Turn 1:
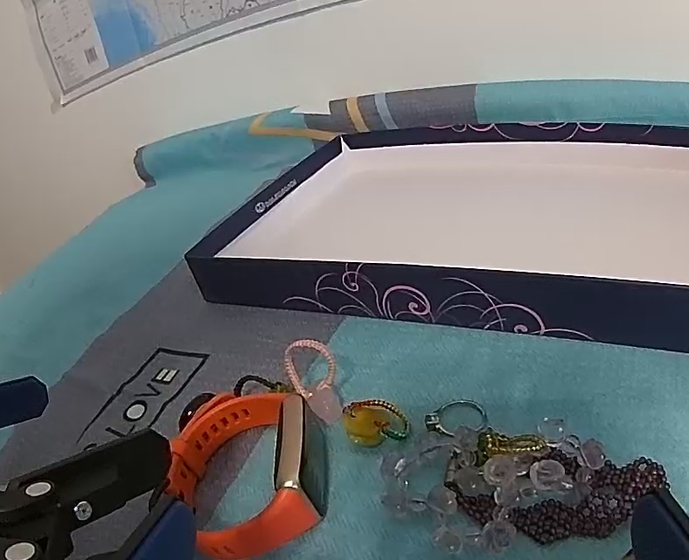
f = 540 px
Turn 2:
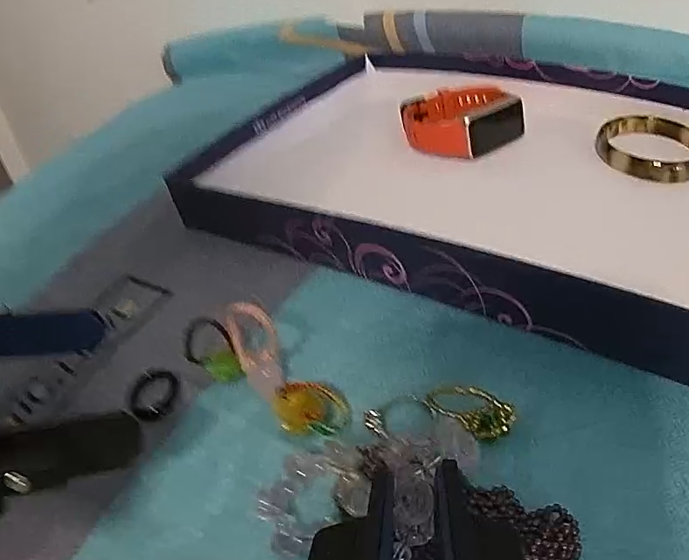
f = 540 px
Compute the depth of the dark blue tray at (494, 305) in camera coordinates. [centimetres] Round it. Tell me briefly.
It's about 18 cm away.
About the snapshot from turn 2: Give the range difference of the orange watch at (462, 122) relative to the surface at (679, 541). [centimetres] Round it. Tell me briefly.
I'd say 15 cm.
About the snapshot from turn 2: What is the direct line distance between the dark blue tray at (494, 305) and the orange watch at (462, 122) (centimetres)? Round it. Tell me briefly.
Approximately 12 cm.
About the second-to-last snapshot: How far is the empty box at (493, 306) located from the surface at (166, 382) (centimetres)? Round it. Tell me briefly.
Best guess: 16 cm.
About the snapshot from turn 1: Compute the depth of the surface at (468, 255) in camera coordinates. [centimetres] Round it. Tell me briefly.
27 cm.
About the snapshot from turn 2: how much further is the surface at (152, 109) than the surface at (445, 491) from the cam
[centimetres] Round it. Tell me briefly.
The gap is 41 cm.
